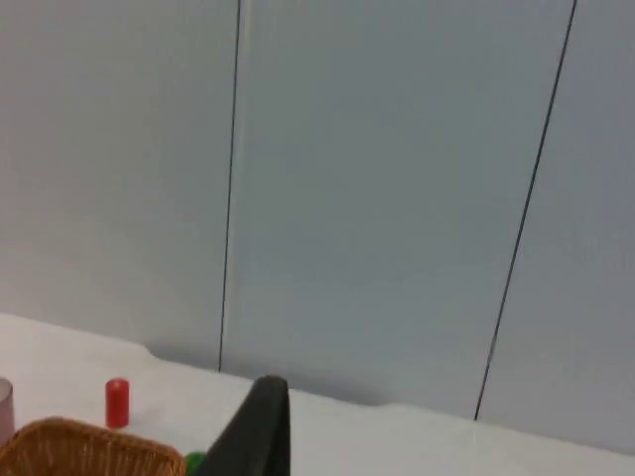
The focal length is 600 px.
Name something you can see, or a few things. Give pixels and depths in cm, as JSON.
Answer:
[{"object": "red cylinder", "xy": [118, 404], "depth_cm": 78.3}]

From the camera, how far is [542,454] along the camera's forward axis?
0.844 m

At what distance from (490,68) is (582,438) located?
523mm

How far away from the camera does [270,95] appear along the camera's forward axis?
80.5 cm

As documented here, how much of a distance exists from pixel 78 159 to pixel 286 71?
0.356 metres

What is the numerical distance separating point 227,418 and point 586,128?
1.946 feet

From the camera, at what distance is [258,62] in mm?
796

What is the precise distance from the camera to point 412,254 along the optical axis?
2.710 feet

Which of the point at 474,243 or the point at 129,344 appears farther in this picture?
the point at 129,344

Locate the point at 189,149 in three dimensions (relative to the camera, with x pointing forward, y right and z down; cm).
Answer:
(86.4, -18.1, -15.2)

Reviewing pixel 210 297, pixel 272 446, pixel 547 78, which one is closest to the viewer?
pixel 272 446

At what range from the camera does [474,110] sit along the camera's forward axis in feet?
2.438

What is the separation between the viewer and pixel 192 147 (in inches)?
33.91

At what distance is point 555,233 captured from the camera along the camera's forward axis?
767mm

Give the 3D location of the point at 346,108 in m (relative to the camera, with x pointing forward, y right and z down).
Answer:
(0.784, 0.039, -0.191)

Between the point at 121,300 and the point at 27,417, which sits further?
the point at 121,300

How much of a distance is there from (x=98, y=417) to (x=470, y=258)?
54.2cm

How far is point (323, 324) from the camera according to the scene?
2.957 ft
